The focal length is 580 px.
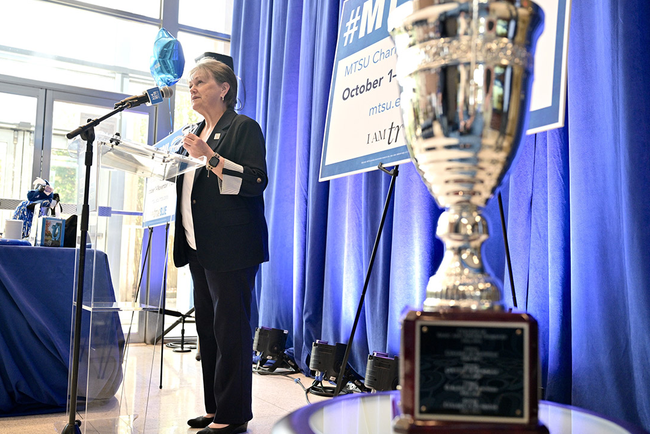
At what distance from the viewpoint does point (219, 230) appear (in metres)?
1.86

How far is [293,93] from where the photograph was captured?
12.4 ft

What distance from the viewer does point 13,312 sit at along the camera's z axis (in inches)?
86.4

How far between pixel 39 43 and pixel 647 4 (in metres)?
4.31

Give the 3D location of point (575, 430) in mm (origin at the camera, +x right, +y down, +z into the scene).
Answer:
(243, 207, 560)

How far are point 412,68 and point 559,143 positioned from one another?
1.47 metres

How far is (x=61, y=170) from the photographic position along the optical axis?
4443 mm

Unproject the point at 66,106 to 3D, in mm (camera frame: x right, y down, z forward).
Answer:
(-2011, -856, 4535)

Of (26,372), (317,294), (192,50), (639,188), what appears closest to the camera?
(639,188)

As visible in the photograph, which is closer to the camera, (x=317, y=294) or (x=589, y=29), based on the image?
(x=589, y=29)

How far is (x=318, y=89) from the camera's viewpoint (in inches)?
130

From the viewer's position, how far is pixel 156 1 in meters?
4.95

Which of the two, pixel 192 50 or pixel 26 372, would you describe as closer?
pixel 26 372

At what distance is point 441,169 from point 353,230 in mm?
2365

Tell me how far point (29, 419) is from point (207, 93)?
1.38 meters

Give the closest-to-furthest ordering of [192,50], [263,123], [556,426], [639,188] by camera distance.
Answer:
[556,426] → [639,188] → [263,123] → [192,50]

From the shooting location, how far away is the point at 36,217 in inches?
104

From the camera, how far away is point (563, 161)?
73.5 inches

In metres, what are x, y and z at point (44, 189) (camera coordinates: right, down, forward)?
(-1.35, -0.13, 2.81)

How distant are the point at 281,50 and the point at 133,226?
7.82 feet

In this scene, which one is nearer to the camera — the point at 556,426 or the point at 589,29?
the point at 556,426

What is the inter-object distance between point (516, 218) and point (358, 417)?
1.58m

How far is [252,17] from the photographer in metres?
4.55
